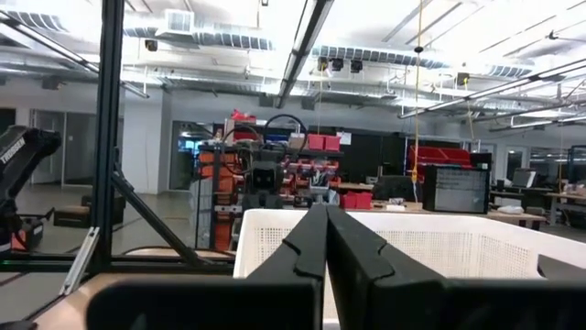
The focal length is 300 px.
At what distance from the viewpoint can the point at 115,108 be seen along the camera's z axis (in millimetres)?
674

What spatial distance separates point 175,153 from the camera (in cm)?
469.8

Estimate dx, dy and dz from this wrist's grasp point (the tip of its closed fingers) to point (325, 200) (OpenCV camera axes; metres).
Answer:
(0.213, 0.224, 2.045)

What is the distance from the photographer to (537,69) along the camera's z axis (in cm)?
365.6

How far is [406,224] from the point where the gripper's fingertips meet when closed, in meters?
0.356

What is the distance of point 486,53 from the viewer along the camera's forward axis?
144.38 inches

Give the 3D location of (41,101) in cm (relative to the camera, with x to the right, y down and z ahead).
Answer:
(-374.9, -97.0, 436.2)

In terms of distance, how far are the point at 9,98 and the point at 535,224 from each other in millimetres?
6489

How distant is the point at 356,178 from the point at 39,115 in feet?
15.320

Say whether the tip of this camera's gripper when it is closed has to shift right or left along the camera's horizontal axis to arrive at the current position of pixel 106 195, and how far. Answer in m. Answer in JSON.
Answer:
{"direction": "left", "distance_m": 0.432}

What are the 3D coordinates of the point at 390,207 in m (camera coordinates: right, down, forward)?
(0.711, 0.302, 2.199)

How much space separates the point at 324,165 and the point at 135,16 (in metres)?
2.790

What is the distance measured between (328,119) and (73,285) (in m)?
4.056

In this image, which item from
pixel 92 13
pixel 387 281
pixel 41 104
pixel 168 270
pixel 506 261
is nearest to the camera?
pixel 387 281

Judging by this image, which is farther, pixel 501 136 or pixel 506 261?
pixel 501 136

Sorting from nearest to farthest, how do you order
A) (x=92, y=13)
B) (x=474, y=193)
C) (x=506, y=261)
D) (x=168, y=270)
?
(x=506, y=261)
(x=168, y=270)
(x=474, y=193)
(x=92, y=13)

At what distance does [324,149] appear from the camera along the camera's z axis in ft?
7.072

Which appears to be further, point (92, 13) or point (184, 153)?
point (184, 153)

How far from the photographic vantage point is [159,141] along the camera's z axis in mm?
4545

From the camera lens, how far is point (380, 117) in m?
4.423

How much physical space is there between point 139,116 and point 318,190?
3625 millimetres

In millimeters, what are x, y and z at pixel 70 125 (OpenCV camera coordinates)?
(-3354, -625, 4415)

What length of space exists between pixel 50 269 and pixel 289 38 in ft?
11.070

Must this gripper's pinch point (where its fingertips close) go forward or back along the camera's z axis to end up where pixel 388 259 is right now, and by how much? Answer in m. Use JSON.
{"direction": "back", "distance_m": 0.045}

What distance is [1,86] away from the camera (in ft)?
14.088

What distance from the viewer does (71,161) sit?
14.444ft

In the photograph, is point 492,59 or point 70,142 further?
point 70,142
